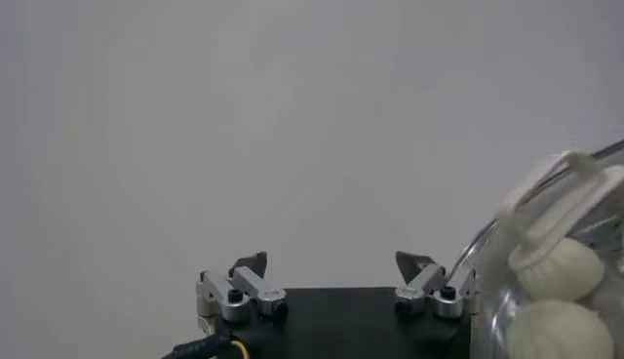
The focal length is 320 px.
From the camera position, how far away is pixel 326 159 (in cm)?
61.4

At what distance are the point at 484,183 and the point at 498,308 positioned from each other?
29.6 cm

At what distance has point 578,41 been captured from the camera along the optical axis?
596mm

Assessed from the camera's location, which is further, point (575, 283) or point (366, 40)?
point (366, 40)

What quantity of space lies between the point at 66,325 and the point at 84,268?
0.375 feet

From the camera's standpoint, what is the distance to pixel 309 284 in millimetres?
600

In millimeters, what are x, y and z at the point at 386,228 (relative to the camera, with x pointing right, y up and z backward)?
(134, -86, -599)

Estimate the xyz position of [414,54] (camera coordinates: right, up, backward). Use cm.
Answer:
(19.2, 24.7, -61.5)

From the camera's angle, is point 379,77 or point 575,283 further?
point 379,77

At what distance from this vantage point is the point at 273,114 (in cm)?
62.6

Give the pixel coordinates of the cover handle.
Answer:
(557, 207)

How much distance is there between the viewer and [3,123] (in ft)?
2.124

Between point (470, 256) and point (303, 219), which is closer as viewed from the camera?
point (470, 256)

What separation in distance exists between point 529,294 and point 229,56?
0.622 meters

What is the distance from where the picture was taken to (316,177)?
0.613m

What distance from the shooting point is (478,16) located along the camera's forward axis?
1.995 ft

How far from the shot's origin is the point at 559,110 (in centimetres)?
59.0

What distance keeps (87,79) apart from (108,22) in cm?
12.4
